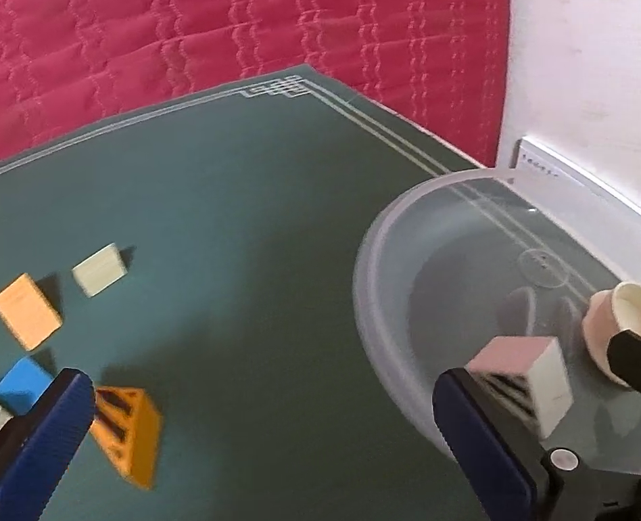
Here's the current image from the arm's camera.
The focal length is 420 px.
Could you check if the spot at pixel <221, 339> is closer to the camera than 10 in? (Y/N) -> Y
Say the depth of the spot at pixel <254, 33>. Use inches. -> Roughly 19.7 in.
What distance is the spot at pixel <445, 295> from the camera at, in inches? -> 9.3 in from the camera.
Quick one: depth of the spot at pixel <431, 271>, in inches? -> Estimated at 9.8 in.
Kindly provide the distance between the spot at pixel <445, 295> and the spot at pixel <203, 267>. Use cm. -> My estimate is 15.1 cm.
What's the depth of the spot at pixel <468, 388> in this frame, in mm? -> The depth is 95 mm.
